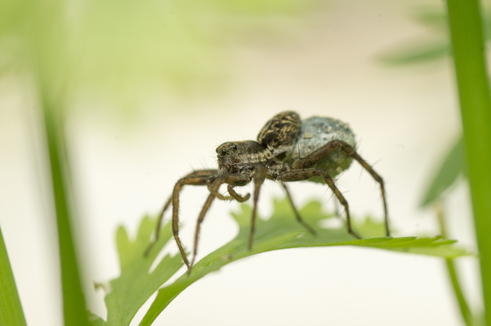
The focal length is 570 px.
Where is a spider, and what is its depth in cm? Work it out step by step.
Pixel: (272, 168)
Edges: (162, 209), (353, 142)
Size in the image = sqrt((353 - 162)^2 + (209 - 142)^2) = 202 px
Physical size: about 1.2 cm
Depth = focal length * physical size / size in the image = 570 * 1.2 / 202 = 3.4 cm
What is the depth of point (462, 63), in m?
0.021
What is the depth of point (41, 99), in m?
0.027
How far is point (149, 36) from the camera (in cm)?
3.9
